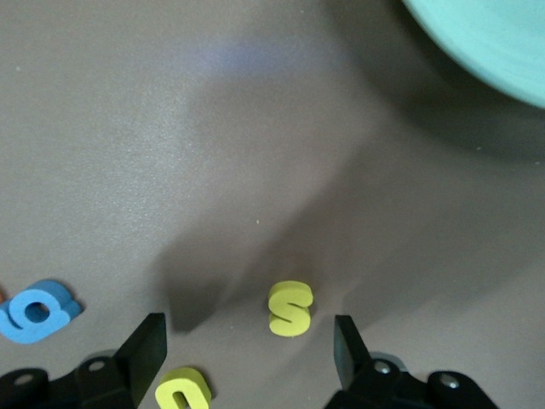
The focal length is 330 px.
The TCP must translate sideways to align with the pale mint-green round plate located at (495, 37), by 3.6 inches right.
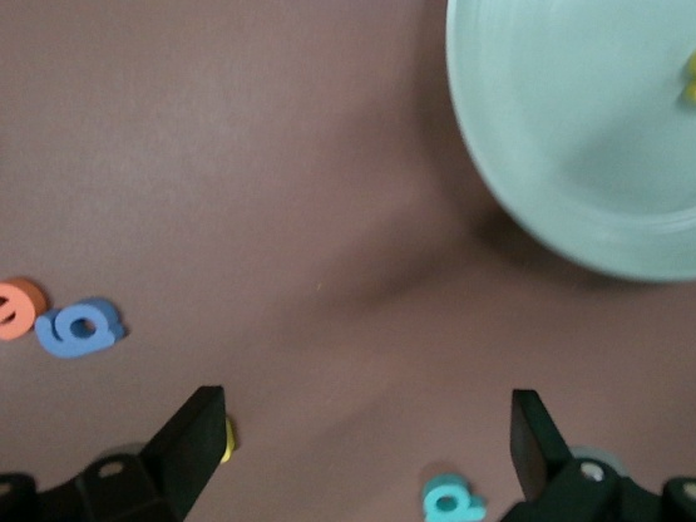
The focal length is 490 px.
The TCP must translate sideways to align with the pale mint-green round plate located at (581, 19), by 3.4 inches right.
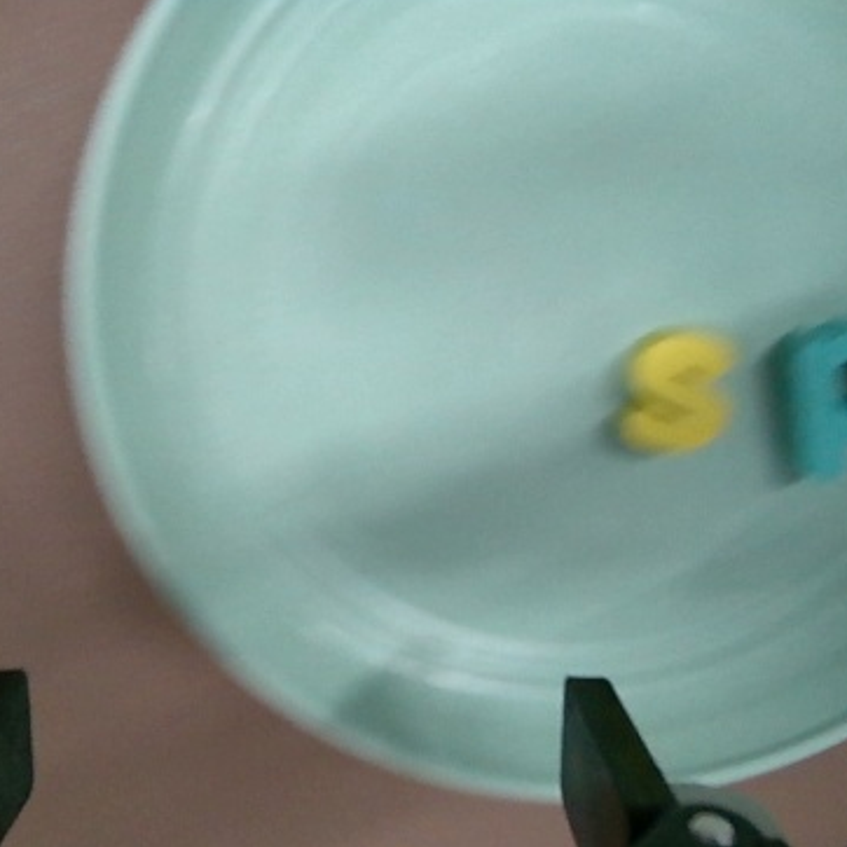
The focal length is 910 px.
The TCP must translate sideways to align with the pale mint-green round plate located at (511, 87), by 1.6 inches right.
